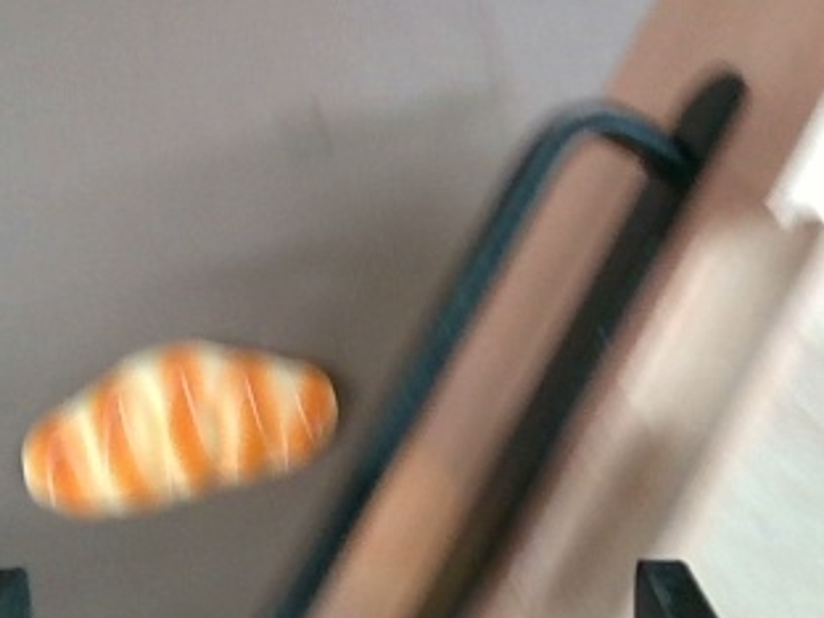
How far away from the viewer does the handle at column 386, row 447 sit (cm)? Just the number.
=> 21.2
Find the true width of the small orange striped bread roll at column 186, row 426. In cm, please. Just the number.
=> 6.6
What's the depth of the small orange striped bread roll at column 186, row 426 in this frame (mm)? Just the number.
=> 427
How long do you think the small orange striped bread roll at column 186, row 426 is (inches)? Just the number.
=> 5.2
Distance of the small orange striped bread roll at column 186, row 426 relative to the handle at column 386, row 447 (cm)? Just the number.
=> 23.6
